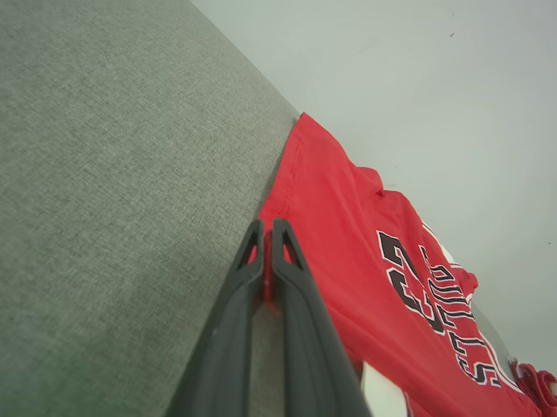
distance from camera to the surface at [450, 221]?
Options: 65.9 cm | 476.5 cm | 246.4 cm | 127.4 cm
65.9 cm

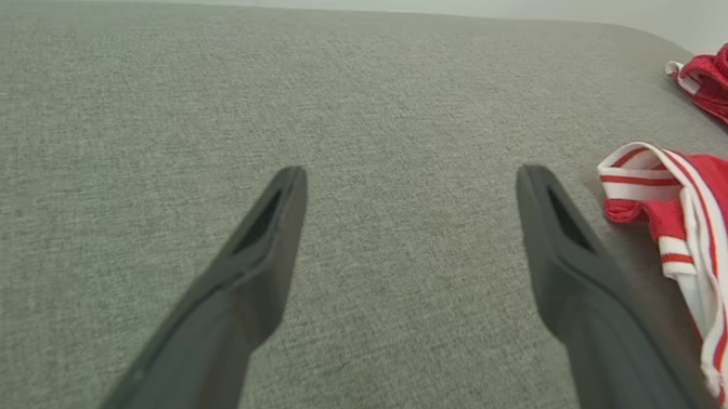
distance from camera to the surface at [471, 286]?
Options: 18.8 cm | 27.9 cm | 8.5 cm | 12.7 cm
18.8 cm

